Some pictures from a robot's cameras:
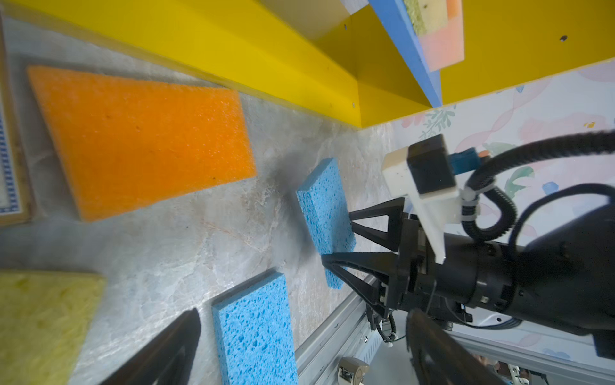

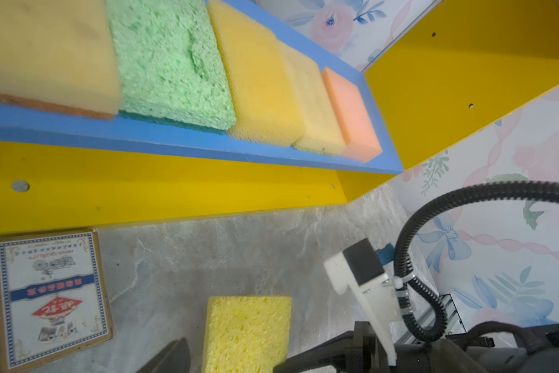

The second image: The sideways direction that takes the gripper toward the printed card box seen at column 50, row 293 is left.
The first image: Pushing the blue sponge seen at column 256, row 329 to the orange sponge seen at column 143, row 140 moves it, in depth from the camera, closer
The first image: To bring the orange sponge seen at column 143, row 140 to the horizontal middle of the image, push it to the right.
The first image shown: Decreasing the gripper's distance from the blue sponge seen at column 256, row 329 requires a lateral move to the left.
